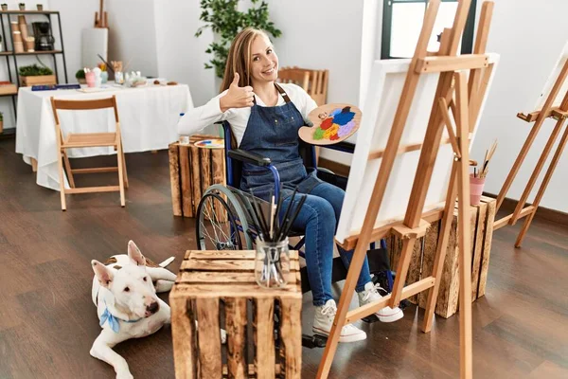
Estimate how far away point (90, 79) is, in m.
4.586
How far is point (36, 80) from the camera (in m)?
5.664
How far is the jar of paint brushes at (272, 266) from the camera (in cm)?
154.4
